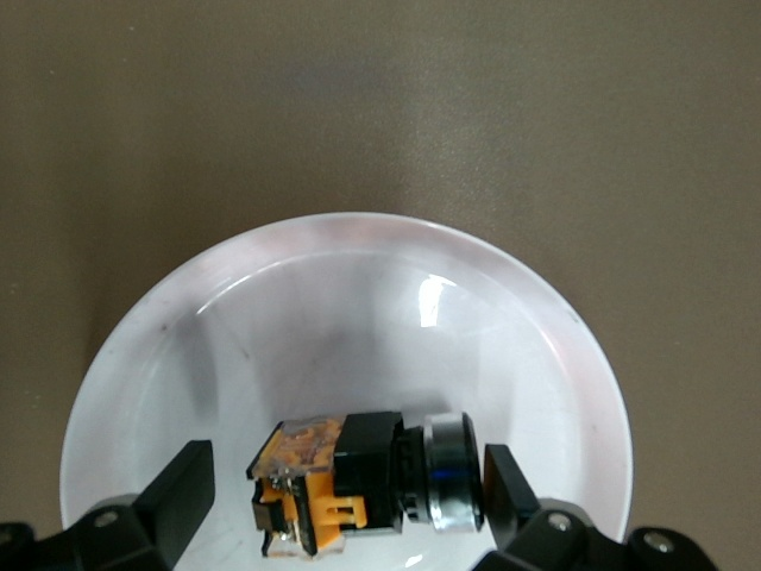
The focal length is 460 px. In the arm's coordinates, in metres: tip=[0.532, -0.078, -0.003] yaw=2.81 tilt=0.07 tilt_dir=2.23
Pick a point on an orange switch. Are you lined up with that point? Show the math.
Orange switch: pixel (356, 482)
Where the gripper would land: (353, 454)
Offset right in the image ≈ 0.001 m
Offset up in the image ≈ 0.009 m (as if seen from straight overhead; perspective puts the point's pixel below the landing spot)
Image right, in the arm's axes = (cos(yaw), sin(yaw)) = (cos(2.81), sin(2.81)) = (-0.946, 0.326)
Image up, in the arm's axes = (-sin(yaw), cos(yaw)) = (-0.326, -0.946)
Move = offset right × image right + offset up × image up = 0.001 × (-0.946, 0.326) + 0.009 × (-0.326, -0.946) = (-0.004, -0.008) m
Goal = tip + move = (0.532, -0.078) + (-0.004, -0.008) = (0.528, -0.086) m
Distance to move = √((-0.004)² + (-0.008)²) = 0.009 m
Lined up (within 0.02 m)? 0.009 < 0.02, so yes
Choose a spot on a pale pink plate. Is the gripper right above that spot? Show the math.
Pale pink plate: pixel (356, 238)
Where the gripper would land: (353, 454)
Offset right in the image ≈ 0.003 m
Offset up in the image ≈ 0.077 m
Image right, in the arm's axes = (cos(yaw), sin(yaw)) = (cos(2.81), sin(2.81)) = (-0.946, 0.326)
Image up, in the arm's axes = (-sin(yaw), cos(yaw)) = (-0.326, -0.946)
Move = offset right × image right + offset up × image up = 0.003 × (-0.946, 0.326) + 0.077 × (-0.326, -0.946) = (-0.028, -0.072) m
Goal = tip + move = (0.532, -0.078) + (-0.028, -0.072) = (0.504, -0.150) m
Distance to move = √((-0.028)² + (-0.072)²) = 0.077 m
Lined up (within 0.02 m)? 0.077 ≥ 0.02, so no
